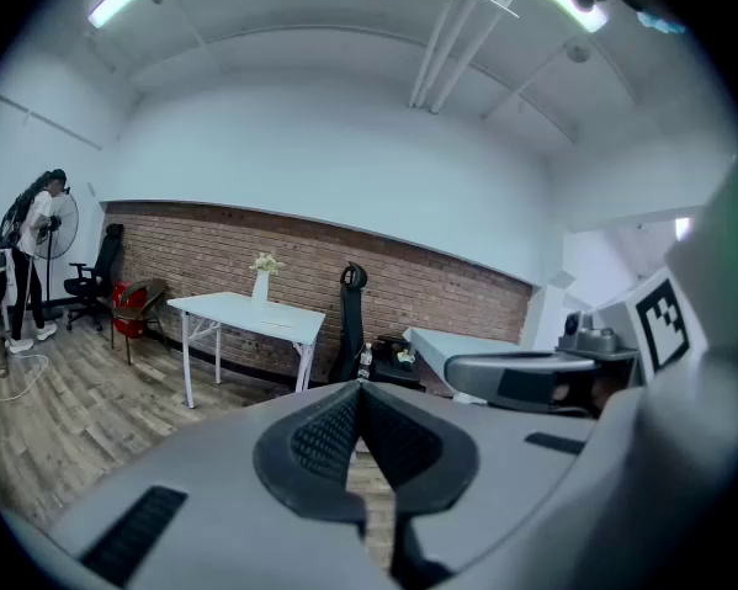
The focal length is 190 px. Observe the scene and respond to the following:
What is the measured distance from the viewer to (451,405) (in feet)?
0.240

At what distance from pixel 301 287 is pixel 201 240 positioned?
41.28 inches

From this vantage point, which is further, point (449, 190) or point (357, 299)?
point (449, 190)

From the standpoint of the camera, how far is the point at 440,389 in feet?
5.518

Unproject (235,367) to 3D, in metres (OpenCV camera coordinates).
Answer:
(-1.201, 0.675, 1.411)

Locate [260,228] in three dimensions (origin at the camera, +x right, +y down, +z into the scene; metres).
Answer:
(-0.893, -0.549, 1.345)

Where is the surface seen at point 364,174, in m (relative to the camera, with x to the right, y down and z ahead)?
(-0.031, -0.937, 1.287)

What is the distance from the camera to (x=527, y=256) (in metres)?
1.581

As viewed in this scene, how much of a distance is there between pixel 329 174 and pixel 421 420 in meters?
1.568

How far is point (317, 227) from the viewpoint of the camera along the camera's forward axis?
1.412 m

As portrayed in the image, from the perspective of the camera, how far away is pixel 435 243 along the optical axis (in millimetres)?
1424

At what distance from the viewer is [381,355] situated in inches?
48.61

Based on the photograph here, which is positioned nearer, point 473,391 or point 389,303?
point 473,391

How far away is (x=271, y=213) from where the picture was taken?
1.319m

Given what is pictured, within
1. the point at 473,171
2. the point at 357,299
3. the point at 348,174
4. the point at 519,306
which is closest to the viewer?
the point at 357,299

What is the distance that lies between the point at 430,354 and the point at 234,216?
186.3 centimetres

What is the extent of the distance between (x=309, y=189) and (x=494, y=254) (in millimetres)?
1674

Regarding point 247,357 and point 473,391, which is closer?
point 473,391

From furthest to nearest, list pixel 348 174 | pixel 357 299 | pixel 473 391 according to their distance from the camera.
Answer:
pixel 348 174, pixel 357 299, pixel 473 391

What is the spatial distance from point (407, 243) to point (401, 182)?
49.0 cm

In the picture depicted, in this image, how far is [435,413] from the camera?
0.226ft

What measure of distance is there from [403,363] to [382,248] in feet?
3.003

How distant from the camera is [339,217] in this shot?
130.0 cm
